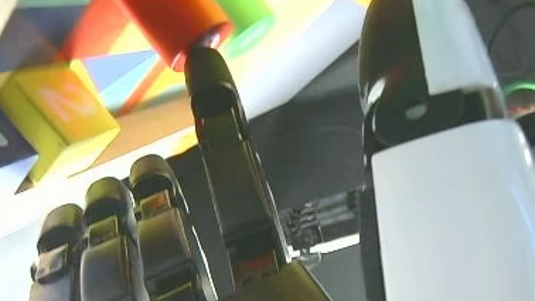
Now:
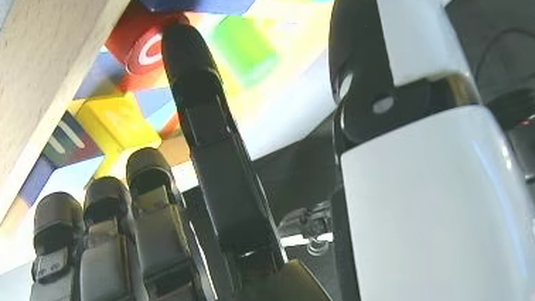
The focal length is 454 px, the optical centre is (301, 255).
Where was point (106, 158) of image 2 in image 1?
[43, 157]
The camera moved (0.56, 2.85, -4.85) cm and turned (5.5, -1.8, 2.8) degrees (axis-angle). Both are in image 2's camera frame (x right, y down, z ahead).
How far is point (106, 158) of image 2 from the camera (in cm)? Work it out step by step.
Same point in image 1: (43, 157)
Lens distortion: too large to triangulate
Depth by eye: about 19.3 cm
